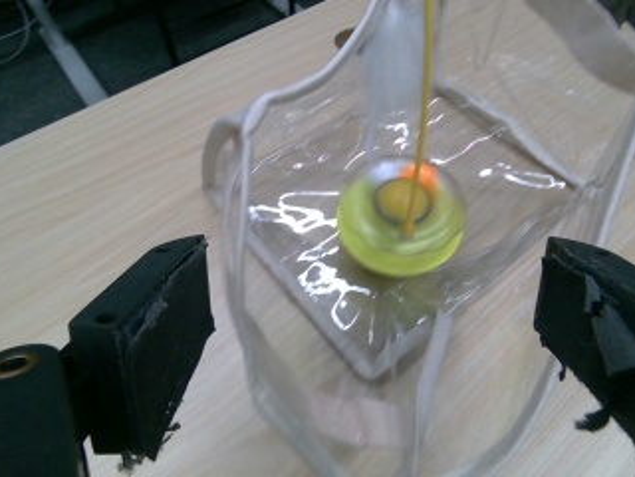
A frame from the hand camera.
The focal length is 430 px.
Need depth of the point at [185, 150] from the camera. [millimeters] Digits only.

393

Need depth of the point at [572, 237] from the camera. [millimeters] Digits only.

329

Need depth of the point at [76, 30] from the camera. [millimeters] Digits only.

1626

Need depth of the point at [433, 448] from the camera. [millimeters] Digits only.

256

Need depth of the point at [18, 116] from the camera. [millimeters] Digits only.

1394

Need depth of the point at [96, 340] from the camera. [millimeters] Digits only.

64

